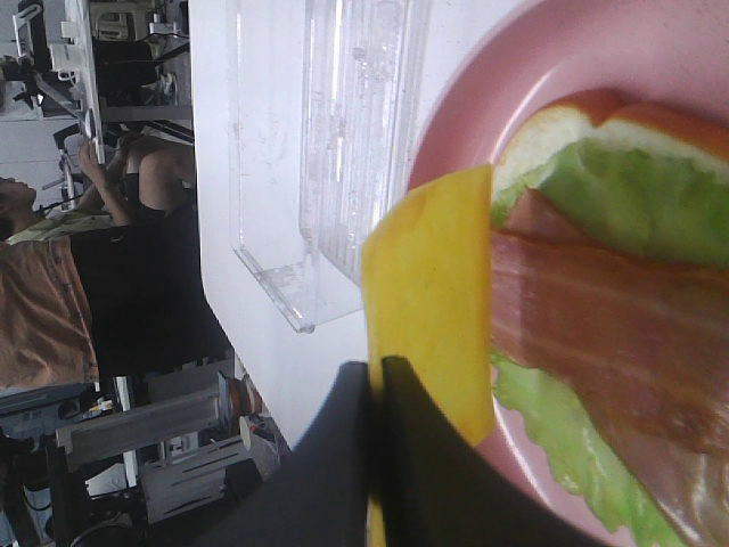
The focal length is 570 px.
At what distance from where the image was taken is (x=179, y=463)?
117.8 centimetres

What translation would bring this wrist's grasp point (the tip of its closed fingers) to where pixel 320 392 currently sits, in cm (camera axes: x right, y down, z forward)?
(-3.3, 7.5, 31.1)

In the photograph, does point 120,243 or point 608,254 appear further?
point 120,243

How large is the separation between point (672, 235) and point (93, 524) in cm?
115.7

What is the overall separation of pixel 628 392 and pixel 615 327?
0.056 feet

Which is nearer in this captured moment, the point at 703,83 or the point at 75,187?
the point at 703,83

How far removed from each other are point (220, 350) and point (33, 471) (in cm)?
47.1

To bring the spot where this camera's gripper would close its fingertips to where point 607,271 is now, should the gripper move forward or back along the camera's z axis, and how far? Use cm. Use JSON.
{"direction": "forward", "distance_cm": 3.1}

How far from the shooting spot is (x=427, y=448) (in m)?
0.082

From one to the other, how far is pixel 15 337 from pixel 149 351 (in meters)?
0.278

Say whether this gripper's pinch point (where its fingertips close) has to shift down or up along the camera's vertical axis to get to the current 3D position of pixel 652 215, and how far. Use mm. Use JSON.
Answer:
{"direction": "up", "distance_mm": 40}

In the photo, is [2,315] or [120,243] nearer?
[2,315]

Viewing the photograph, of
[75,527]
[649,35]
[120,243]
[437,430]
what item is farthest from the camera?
[120,243]

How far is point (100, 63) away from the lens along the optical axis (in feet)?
6.667

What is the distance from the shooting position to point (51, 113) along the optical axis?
214.9 centimetres

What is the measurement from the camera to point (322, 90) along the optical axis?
35.5 cm

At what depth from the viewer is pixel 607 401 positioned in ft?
0.511

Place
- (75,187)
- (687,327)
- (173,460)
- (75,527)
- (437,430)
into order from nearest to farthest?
1. (437,430)
2. (687,327)
3. (75,527)
4. (173,460)
5. (75,187)

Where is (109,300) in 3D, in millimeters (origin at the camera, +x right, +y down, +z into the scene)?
(-577, 109, 1300)

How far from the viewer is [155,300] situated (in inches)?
53.38

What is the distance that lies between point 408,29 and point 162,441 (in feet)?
5.004

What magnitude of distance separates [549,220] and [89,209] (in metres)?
2.190

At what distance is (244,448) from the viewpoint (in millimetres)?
1216

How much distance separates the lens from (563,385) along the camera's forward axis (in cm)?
17.2

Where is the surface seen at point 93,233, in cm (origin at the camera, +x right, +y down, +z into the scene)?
(-62.9, -4.5, 133.6)

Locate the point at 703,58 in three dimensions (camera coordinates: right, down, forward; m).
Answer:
(0.086, -0.049, 0.146)

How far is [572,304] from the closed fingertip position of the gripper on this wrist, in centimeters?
7.3
